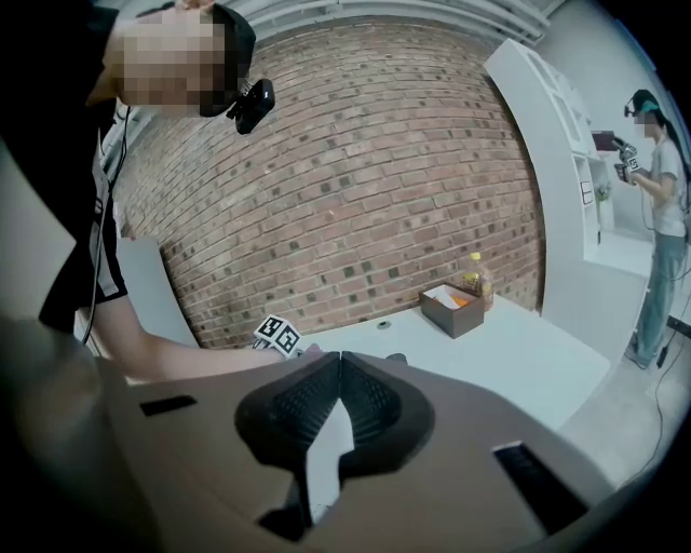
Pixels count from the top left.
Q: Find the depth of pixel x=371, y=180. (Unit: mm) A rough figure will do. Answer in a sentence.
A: The estimated depth of pixel x=371, y=180 from the camera is 593 mm.
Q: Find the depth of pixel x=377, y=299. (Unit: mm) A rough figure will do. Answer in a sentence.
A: The estimated depth of pixel x=377, y=299 from the camera is 698 mm.
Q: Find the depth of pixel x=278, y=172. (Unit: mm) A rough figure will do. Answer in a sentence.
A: The estimated depth of pixel x=278, y=172 from the camera is 588 mm.
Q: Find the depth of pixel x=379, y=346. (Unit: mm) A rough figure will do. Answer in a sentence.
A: The estimated depth of pixel x=379, y=346 from the camera is 512 mm.
